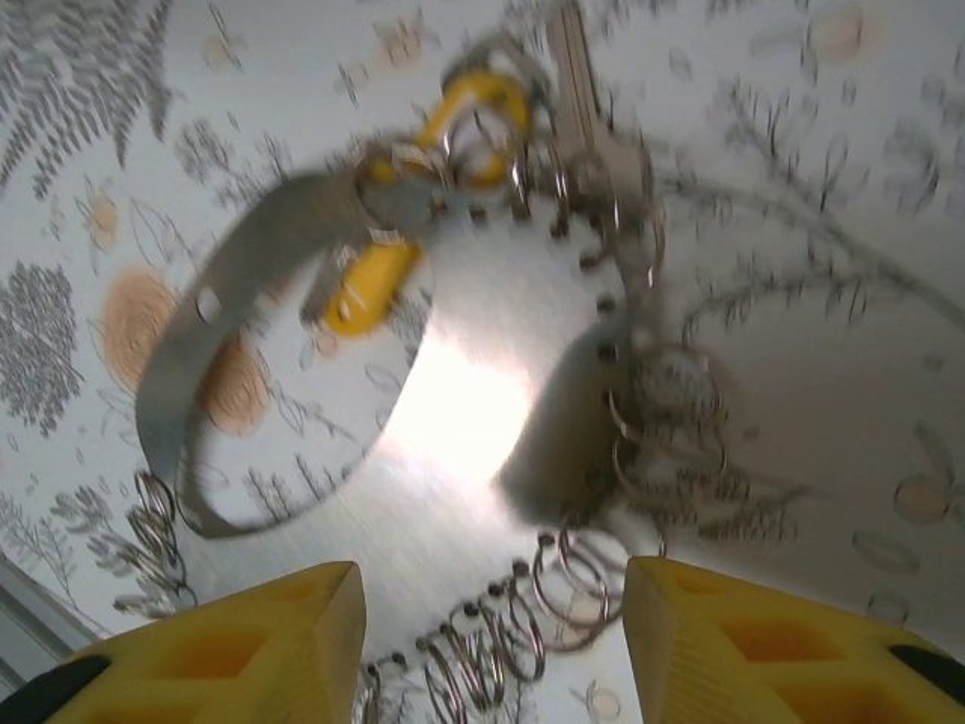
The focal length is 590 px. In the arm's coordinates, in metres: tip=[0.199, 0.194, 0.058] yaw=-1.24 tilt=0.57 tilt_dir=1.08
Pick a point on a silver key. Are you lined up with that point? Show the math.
Silver key: at (588, 147)
Spot straight below the gripper: (572, 510)
Offset right in the picture ≈ 0.005 m
Offset up in the picture ≈ 0.082 m
Picture right, in the arm's axes = (cos(yaw), sin(yaw)) = (cos(-1.24), sin(-1.24)) = (0.325, -0.946)
Picture up, in the arm's axes = (-sin(yaw), cos(yaw)) = (0.946, 0.325)
Move = offset right · picture right + offset up · picture up = 0.005 · (0.325, -0.946) + 0.082 · (0.946, 0.325) = (0.079, 0.022) m
New position = tip + move = (0.199, 0.194) + (0.079, 0.022) = (0.278, 0.216) m
Distance to move = √(0.079² + 0.022²) = 0.082 m
Lined up (within 0.02 m)? 0.082 ≥ 0.02, so no
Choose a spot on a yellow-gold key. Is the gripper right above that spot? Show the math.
Yellow-gold key: at (359, 305)
Spot straight below the gripper: (572, 510)
Offset right in the picture ≈ -0.054 m
Offset up in the picture ≈ 0.049 m
Picture right, in the arm's axes = (cos(yaw), sin(yaw)) = (cos(-1.24), sin(-1.24)) = (0.325, -0.946)
Picture up, in the arm's axes = (-sin(yaw), cos(yaw)) = (0.946, 0.325)
Move = offset right · picture right + offset up · picture up = -0.054 · (0.325, -0.946) + 0.049 · (0.946, 0.325) = (0.029, 0.067) m
New position = tip + move = (0.199, 0.194) + (0.029, 0.067) = (0.228, 0.261) m
Distance to move = √(0.029² + 0.067²) = 0.073 m
Lined up (within 0.02 m)? 0.073 ≥ 0.02, so no
